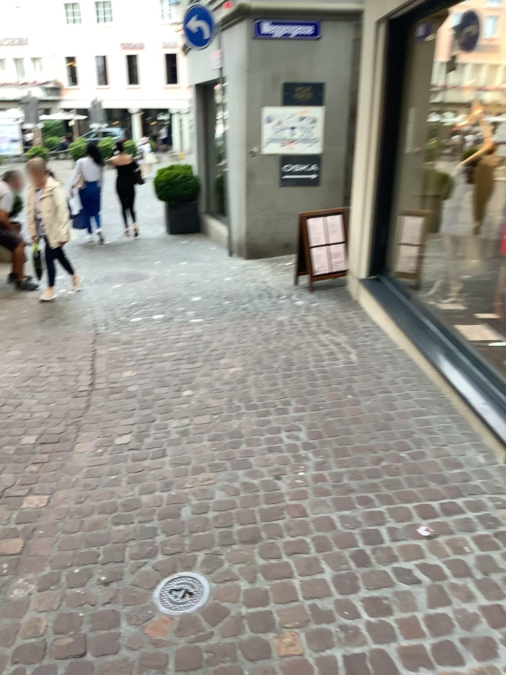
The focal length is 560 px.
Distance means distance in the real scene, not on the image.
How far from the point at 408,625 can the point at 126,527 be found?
3.86 ft

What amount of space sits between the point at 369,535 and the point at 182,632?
833mm

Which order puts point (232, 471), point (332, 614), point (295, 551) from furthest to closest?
1. point (232, 471)
2. point (295, 551)
3. point (332, 614)

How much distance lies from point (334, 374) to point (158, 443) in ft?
4.56

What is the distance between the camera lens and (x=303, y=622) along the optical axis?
73.2 inches

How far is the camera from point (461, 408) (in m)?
3.26

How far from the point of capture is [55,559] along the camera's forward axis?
2.19 m

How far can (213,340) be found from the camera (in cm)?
468

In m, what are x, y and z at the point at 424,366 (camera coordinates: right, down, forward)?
(1.18, 0.25, 3.85)

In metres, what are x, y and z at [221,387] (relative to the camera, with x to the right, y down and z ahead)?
(-0.20, 0.38, 3.76)

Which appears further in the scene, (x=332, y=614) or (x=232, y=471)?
(x=232, y=471)

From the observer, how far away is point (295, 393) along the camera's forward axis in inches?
142

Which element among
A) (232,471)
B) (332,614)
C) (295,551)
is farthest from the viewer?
(232,471)

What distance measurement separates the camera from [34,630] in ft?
6.10

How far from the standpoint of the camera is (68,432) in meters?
3.20

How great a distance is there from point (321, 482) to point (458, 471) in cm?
66

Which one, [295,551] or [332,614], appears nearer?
[332,614]

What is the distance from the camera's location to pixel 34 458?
2.93 m

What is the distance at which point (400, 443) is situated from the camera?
295 centimetres

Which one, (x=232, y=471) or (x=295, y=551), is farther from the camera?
(x=232, y=471)

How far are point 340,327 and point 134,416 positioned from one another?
2.18 meters

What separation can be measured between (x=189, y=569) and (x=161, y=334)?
9.59 ft

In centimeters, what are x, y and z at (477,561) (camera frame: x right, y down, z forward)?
(84, 87, 210)
